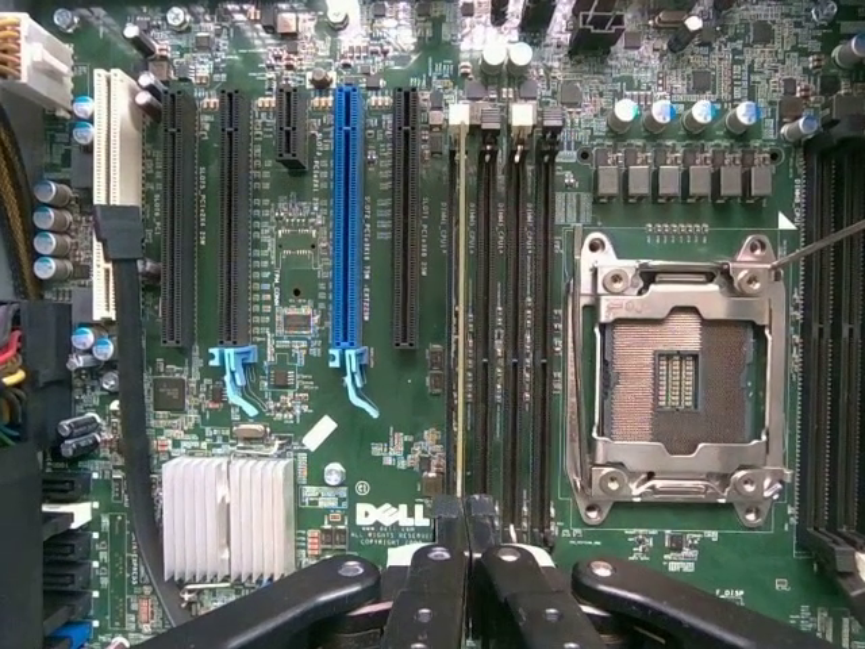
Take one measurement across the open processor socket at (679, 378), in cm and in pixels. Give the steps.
True size ≈ 8.3 cm
Edge pixels: (679, 262), (679, 502)
Apparent size = 502 - 262 = 240 px
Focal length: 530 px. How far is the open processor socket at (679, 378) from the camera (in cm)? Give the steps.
Distance from the camera = focal length * true size / apparent size = 530 * 8.3 / 240 = 18.3 cm
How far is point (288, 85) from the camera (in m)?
0.191
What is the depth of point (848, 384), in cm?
18.3
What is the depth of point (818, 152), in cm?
17.9
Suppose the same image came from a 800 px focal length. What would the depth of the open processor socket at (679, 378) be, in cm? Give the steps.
Distance from the camera = focal length * true size / apparent size = 800 * 8.3 / 240 = 27.7 cm
